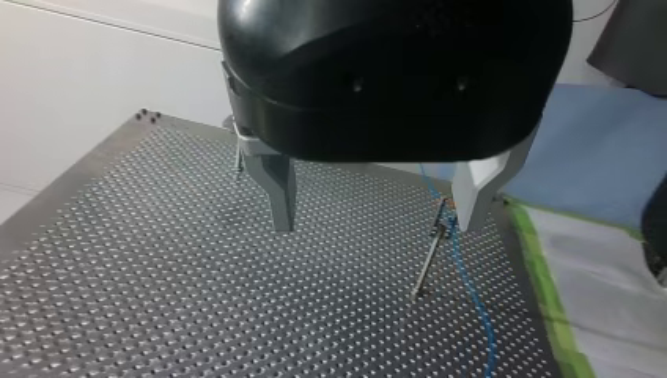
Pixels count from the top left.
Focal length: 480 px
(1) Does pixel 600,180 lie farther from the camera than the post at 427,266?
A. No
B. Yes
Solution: B. Yes
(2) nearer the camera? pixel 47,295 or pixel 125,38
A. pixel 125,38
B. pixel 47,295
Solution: B. pixel 47,295
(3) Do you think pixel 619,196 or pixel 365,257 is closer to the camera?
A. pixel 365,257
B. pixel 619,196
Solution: A. pixel 365,257
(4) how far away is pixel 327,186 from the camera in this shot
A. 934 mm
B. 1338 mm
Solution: A. 934 mm
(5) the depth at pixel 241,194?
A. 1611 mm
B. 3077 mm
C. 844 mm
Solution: C. 844 mm
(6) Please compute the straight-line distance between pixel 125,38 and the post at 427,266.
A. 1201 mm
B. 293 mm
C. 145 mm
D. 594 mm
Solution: A. 1201 mm
